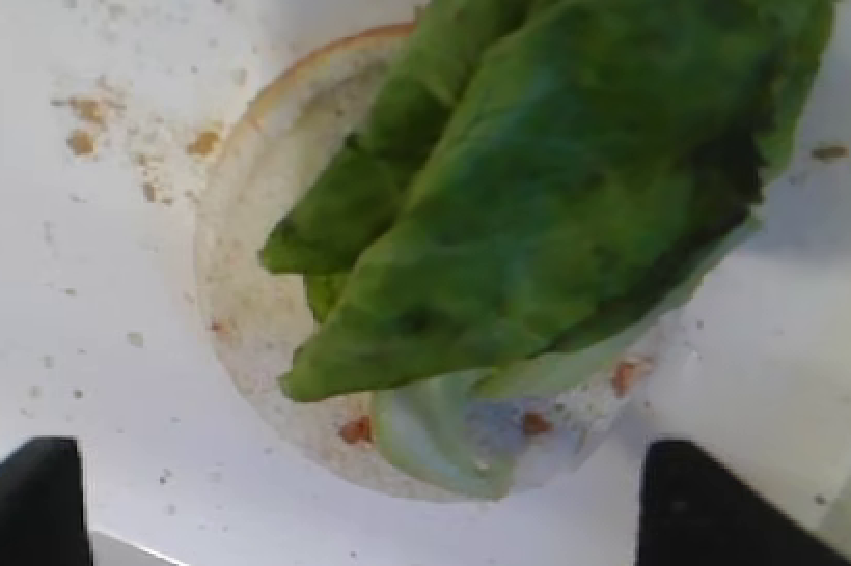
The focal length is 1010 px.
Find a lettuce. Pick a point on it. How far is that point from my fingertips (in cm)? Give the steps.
Where the fingertips would meet: at (363, 518), depth: about 11.9 cm
Lettuce: at (567, 168), depth: about 14.8 cm
Forward = object depth - fingertip depth = 14.8 - 11.9 = 2.9 cm
Right of the fingertips: about 3.0 cm
Down from the fingertips: about -4.3 cm
Straight-line distance = sqrt(forward^2 + right^2 + down^2) = sqrt(2.9^2 + 3.0^2 + (-4.3)^2) = 6.0 cm
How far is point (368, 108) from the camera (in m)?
0.17
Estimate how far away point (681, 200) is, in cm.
14.8
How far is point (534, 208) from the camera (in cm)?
15.1
